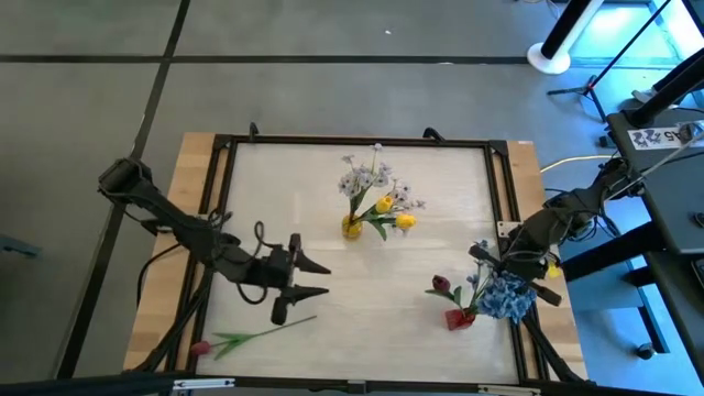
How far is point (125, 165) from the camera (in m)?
0.712
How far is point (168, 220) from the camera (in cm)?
69.4
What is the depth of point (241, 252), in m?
0.644
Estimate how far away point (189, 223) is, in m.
0.710
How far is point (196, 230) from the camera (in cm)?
71.4
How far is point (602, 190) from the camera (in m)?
0.685
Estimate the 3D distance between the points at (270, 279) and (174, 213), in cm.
23.3
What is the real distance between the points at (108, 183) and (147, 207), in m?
0.102
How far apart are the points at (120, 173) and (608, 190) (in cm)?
97.5
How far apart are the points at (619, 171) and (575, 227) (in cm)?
17.7
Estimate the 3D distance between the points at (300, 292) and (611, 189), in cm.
64.7
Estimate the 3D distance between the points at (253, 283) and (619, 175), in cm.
77.6
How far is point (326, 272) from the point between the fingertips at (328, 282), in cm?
2.2
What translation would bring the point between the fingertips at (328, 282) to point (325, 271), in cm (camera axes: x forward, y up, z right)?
0.5, 2.2, -0.7
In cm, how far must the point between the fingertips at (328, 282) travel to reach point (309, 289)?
4.5
